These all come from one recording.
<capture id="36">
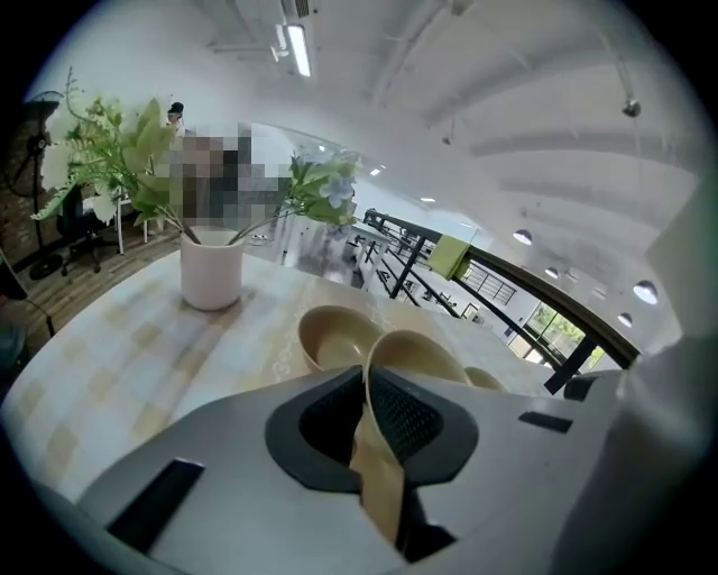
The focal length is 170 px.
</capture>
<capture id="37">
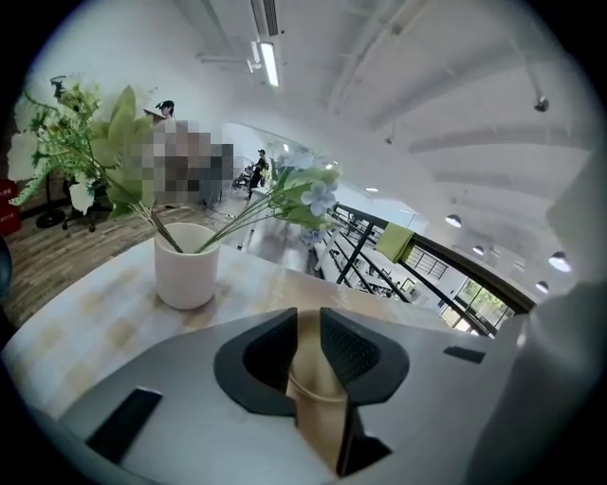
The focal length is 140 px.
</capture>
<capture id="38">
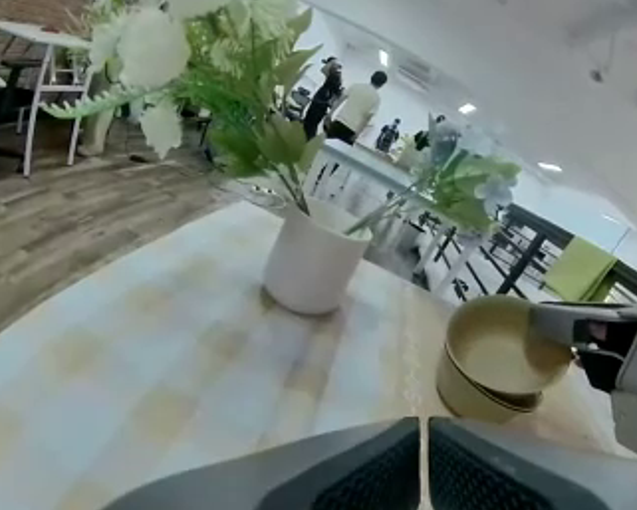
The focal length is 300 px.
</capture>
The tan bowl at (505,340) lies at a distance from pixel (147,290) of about 312 millimetres.
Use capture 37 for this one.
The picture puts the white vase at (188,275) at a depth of 129 millimetres.
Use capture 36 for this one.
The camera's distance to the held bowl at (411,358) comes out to 147 millimetres.
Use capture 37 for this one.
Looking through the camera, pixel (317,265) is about 1906 millimetres away.
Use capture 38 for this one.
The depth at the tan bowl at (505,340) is 234 millimetres.
